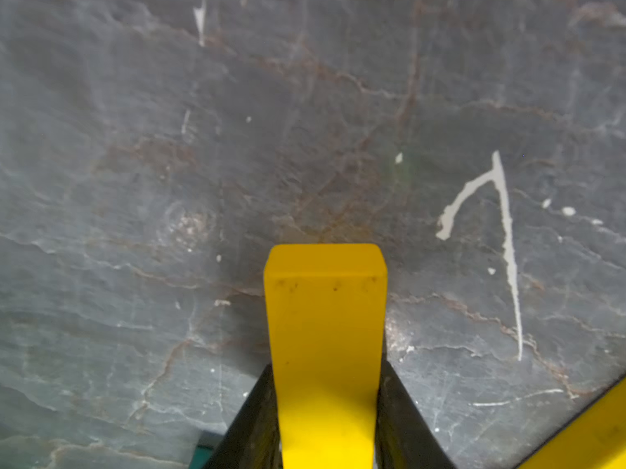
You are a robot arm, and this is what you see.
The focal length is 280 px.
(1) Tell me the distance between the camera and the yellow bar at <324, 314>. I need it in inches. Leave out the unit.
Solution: 2.6
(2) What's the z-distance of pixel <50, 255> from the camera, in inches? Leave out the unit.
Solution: 3.2
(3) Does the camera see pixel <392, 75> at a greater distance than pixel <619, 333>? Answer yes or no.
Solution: No.
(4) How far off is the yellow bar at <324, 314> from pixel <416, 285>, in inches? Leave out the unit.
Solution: 1.2
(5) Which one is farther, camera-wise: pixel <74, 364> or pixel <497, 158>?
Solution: pixel <74, 364>
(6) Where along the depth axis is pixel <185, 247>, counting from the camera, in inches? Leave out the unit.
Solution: 3.1
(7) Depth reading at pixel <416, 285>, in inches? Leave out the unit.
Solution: 3.2
